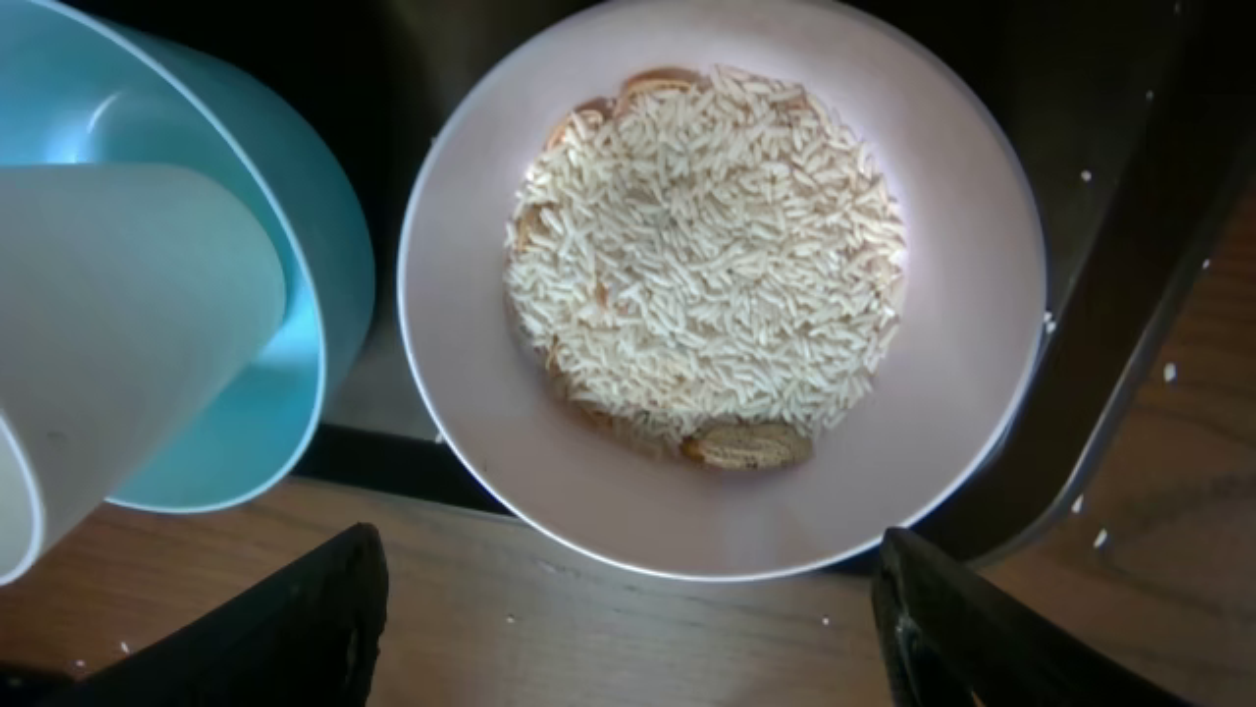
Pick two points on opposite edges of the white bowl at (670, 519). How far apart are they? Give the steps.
Real size ≈ 11.9 cm
Opposite edges: (399, 289), (1045, 289)
Size in pixels = 1045 − 399 = 646 px
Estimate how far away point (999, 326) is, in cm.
12.3
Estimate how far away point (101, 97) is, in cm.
16.0
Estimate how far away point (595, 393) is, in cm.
16.3
